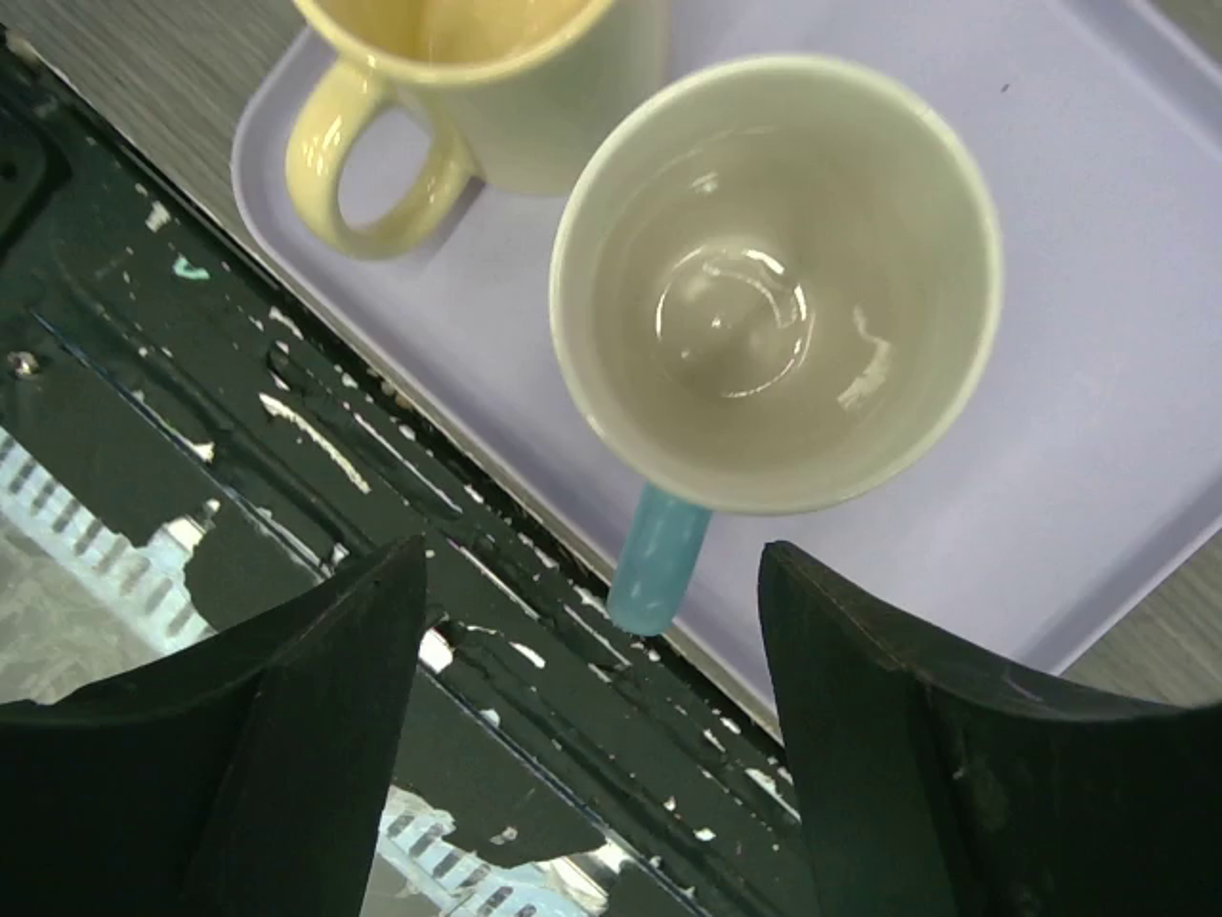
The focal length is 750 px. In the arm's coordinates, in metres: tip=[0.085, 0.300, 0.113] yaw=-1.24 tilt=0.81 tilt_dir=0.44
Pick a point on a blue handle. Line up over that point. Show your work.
Blue handle: pixel (659, 562)
Going straight down, the gripper lands at: (628, 499)
Gap right in the image ≈ 0.013 m
Gap up in the image ≈ -0.002 m
Image right, in the arm's axes = (cos(yaw), sin(yaw)) = (cos(-1.24), sin(-1.24)) = (0.325, -0.946)
Image up, in the arm's axes = (-sin(yaw), cos(yaw)) = (0.946, 0.325)
Move = gap right × image right + gap up × image up = 0.013 × (0.325, -0.946) + (-0.002) × (0.946, 0.325) = (0.002, -0.013) m
New position = tip + move = (0.085, 0.300) + (0.002, -0.013) = (0.087, 0.287) m
Length of the move = √(0.002² + (-0.013)²) = 0.013 m
Lined up before the move (within 0.02 m)? 0.013 < 0.02, so yes
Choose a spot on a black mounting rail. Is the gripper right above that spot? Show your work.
Black mounting rail: pixel (287, 440)
Going straight down, the gripper lands at: (628, 499)
Gap right in the image ≈ -0.119 m
Gap up in the image ≈ 0.019 m
Image right, in the arm's axes = (cos(yaw), sin(yaw)) = (cos(-1.24), sin(-1.24)) = (0.325, -0.946)
Image up, in the arm's axes = (-sin(yaw), cos(yaw)) = (0.946, 0.325)
Move = gap right × image right + gap up × image up = -0.119 × (0.325, -0.946) + 0.019 × (0.946, 0.325) = (-0.021, 0.119) m
New position = tip + move = (0.085, 0.300) + (-0.021, 0.119) = (0.064, 0.419) m
Length of the move = √((-0.021)² + 0.119²) = 0.121 m
Lined up (within 0.02 m)? 0.121 ≥ 0.02, so no
